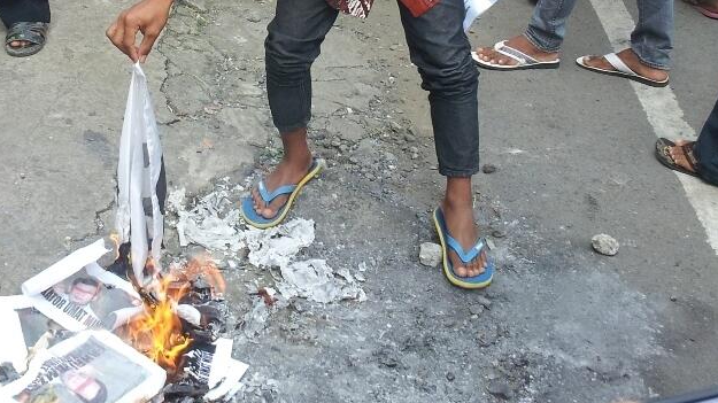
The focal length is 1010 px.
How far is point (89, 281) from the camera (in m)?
2.686
